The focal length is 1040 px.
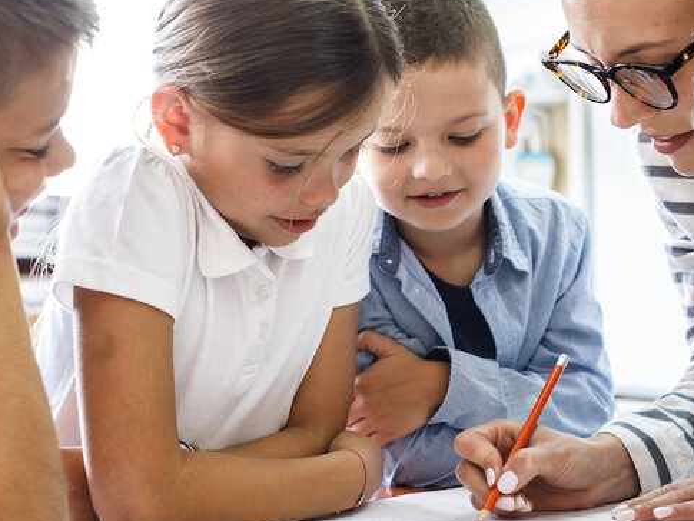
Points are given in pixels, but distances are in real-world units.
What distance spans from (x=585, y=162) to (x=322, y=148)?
1.55 metres

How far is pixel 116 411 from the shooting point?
89 cm

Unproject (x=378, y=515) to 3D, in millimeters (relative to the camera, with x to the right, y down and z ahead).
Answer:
(28, 226, 928)

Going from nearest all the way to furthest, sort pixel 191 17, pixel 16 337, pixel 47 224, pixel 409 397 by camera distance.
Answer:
pixel 16 337 → pixel 191 17 → pixel 409 397 → pixel 47 224

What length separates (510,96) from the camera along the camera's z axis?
1.50 meters

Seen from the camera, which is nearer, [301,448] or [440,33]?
[301,448]

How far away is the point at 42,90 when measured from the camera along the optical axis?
0.81 m

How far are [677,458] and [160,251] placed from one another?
55cm

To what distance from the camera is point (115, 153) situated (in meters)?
1.02

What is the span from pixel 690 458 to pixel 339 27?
557mm

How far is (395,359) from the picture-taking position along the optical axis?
126 centimetres

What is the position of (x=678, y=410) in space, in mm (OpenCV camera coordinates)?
(351, 158, 1101)

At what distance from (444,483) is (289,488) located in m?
0.43

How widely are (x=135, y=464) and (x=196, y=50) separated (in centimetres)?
39

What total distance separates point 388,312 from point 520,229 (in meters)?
0.22

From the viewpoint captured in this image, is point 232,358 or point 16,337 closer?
point 16,337

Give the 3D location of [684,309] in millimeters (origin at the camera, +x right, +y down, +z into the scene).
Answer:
(414, 60, 1272)

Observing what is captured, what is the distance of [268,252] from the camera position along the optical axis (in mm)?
1102

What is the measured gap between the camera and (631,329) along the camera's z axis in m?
2.37

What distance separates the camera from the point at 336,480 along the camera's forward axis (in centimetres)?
96

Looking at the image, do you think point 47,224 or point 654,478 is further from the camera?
point 47,224

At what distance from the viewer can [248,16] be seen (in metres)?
0.98

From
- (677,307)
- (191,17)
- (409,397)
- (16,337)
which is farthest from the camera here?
(677,307)
